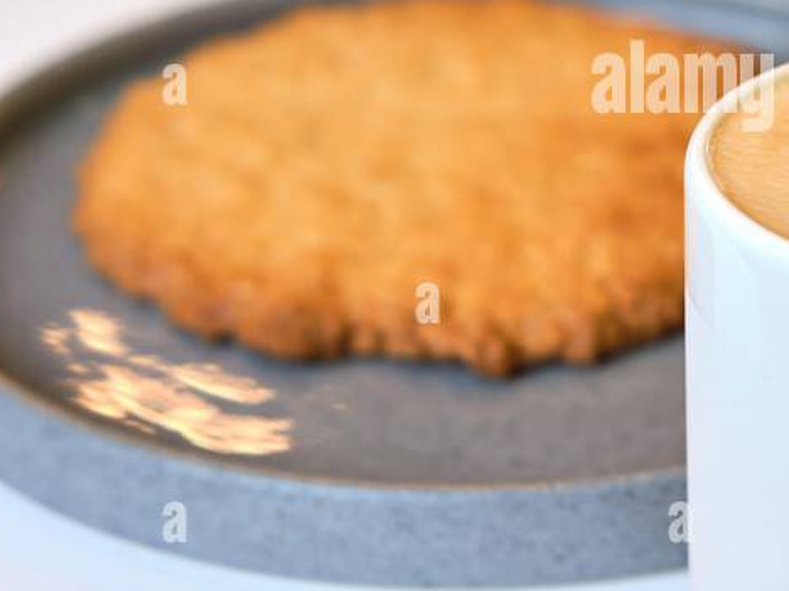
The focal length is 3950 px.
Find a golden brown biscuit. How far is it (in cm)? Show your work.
Location: (410, 182)
Edge pixels: (78, 201), (678, 164)
Size in pixels = sqrt((678 - 78)**2 + (201 - 164)**2) = 601 px
Actual size ~ 10.1 cm
Depth = focal length * actual size / size in pixels = 3950 * 10.1 / 601 = 66.4 cm
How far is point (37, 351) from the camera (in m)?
0.635
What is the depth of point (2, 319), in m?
0.644
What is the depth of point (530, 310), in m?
0.625
